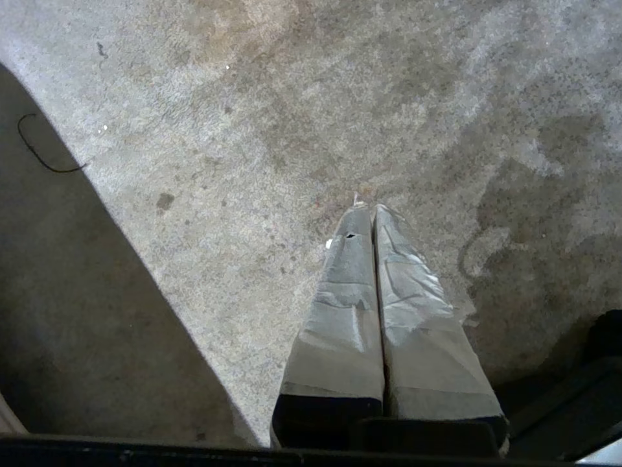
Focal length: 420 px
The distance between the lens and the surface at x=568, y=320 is 0.509 meters.
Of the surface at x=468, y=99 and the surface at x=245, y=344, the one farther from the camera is the surface at x=245, y=344.
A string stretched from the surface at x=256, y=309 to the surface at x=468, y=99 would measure 0.364 meters.
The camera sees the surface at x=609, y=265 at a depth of 0.494 meters.
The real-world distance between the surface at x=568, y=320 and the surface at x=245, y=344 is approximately 0.414 meters.
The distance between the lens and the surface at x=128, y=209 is 0.542 meters.
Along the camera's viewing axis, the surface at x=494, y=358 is 0.526 meters out.
